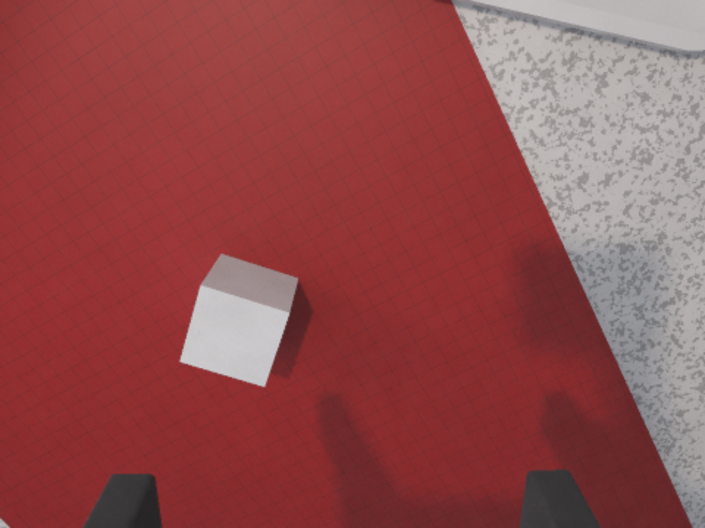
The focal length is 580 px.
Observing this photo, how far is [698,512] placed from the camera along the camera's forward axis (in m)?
0.33

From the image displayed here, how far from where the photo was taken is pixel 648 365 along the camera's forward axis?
298mm

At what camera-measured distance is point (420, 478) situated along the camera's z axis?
0.32 m

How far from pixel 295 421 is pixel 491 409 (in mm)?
105

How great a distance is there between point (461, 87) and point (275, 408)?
0.19 m

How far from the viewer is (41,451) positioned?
320 mm

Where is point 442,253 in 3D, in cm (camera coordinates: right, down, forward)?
(4.3, -0.5, 27.6)

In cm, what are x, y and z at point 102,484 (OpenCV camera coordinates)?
(-14.3, 12.6, 32.8)

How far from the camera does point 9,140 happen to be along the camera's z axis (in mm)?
259

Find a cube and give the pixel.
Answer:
(238, 320)

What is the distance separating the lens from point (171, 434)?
1.035 feet

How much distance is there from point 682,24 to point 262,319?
212 millimetres

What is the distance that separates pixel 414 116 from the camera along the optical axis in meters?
0.25

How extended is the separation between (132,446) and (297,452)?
9.1 cm

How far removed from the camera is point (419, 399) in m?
0.31
